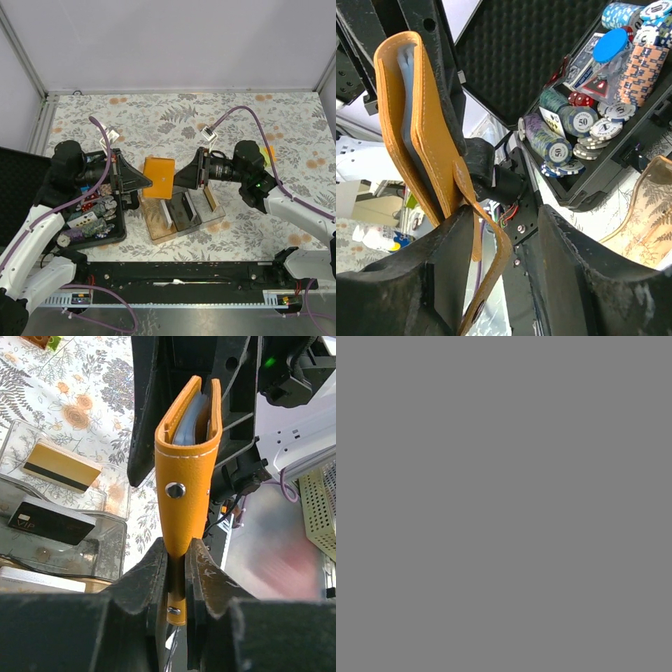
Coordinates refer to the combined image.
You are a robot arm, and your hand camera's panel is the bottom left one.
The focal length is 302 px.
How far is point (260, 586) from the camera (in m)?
0.630
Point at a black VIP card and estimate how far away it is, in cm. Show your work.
Location: (52, 519)
Endpoints: (16, 510), (88, 533)
Span in the image = √((88 - 16)² + (533 - 510)²) = 76 px
Real span ≈ 8.5 cm
Distance from the camera = focal length · real span / span in the image = 302 · 8.5 / 76 = 33.8 cm
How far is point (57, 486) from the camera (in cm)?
41.4
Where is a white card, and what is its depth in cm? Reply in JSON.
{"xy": [28, 581], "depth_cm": 29.1}
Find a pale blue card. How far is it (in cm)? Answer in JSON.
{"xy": [193, 420], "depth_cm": 11.2}
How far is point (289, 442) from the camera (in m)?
0.495
